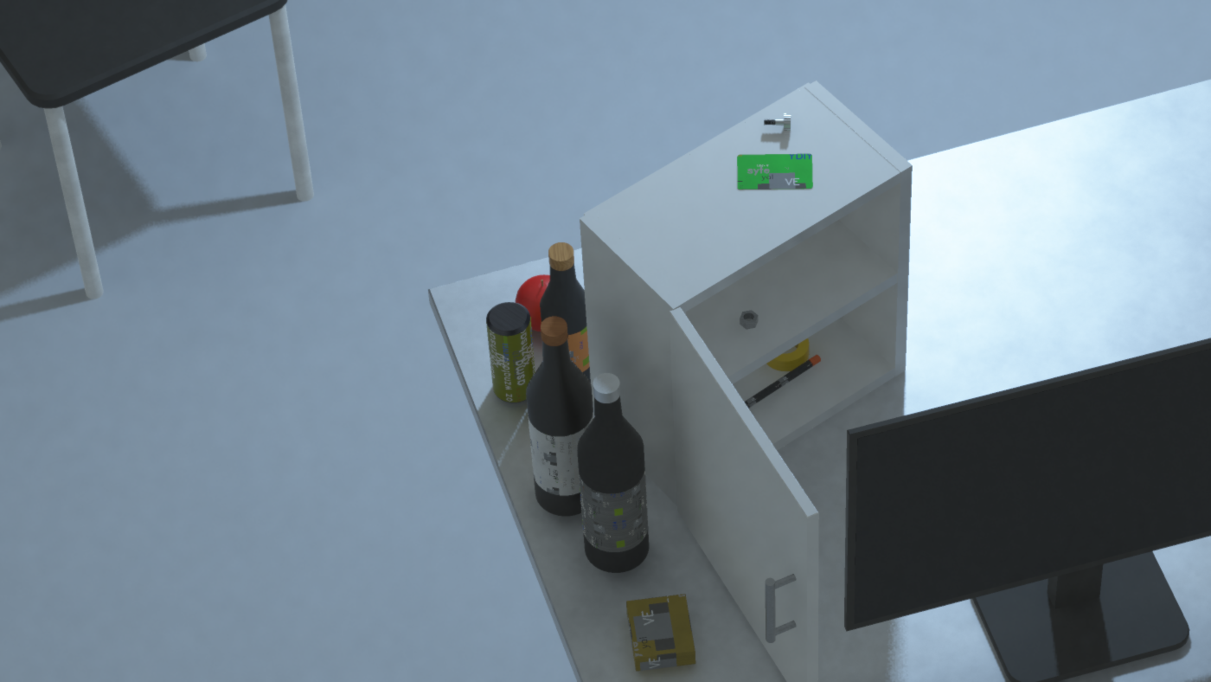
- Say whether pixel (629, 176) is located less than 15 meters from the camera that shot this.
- yes
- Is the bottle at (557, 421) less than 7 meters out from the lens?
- yes
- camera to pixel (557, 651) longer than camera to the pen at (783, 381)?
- yes
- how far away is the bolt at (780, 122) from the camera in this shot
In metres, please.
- The depth of the bolt at (780, 122) is 4.20 meters.
